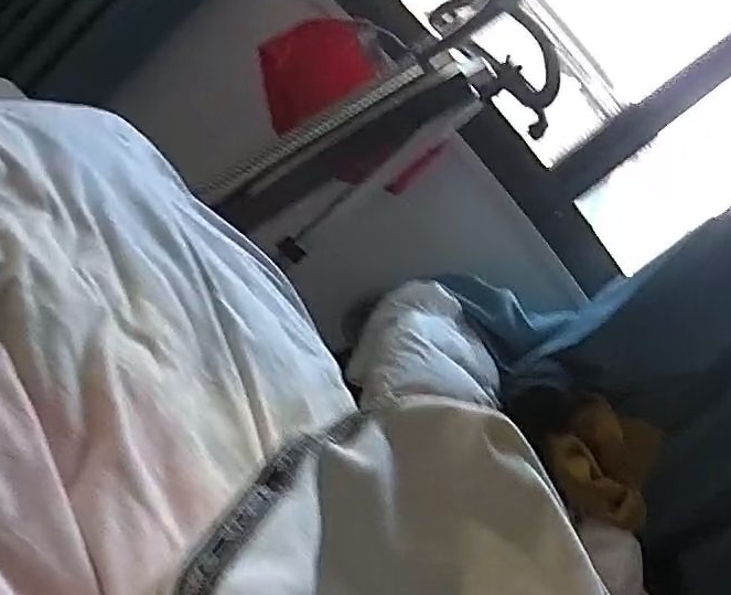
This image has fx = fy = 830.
Of the spot at <601, 540> and the spot at <22, 42>, the shallower in depth is the spot at <601, 540>.
From the camera's viewpoint, the farther of the spot at <154, 226> and the spot at <412, 238> is the spot at <412, 238>.
Depth-wise, of the spot at <466, 347> and the spot at <366, 287>, the nearer is the spot at <466, 347>.
In this image, the depth of the spot at <330, 129> is roughly 4.4ft.
